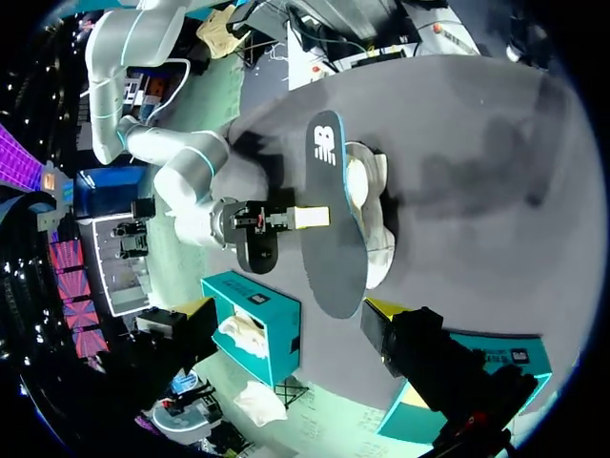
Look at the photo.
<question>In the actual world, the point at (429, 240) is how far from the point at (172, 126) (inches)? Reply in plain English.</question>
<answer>That's roughly 180.5in.</answer>
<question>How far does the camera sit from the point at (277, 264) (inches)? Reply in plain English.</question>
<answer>24.0in.</answer>
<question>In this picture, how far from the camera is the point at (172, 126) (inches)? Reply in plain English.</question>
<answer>I'd estimate 126.7in.</answer>
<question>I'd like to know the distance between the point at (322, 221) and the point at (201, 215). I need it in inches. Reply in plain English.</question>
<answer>About 9.1in apart.</answer>
